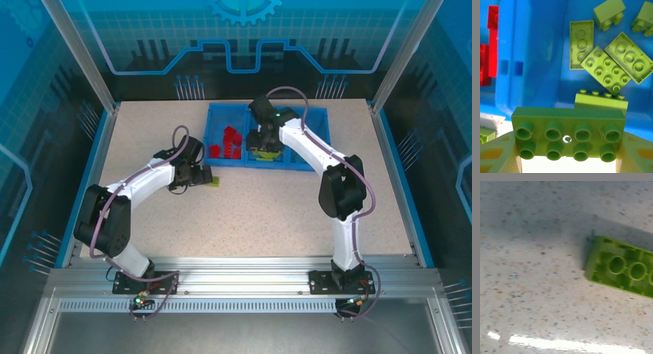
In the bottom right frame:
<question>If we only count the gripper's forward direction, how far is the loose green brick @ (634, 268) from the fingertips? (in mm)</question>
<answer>about 57 mm</answer>
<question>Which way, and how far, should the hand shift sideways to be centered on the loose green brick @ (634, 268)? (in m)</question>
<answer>right 0.051 m</answer>
